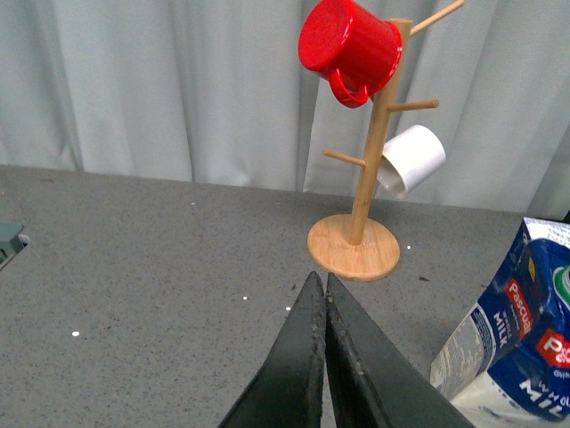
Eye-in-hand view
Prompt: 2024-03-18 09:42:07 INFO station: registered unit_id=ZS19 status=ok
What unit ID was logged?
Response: Unit ID ZS19

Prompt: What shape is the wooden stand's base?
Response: The base is a round, flat disc.

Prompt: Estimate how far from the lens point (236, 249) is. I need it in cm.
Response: 49.8 cm.

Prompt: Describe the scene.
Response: A wooden mug tree holding a red mug and a white mug stands on a dark grey surface in front of a pale curtain. A blue and white package with red labels is at the right, and dark gripper fingers reach in from the bottom.

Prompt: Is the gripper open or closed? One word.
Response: Closed

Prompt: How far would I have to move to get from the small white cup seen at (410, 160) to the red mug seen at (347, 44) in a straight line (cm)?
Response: 17.1 cm.

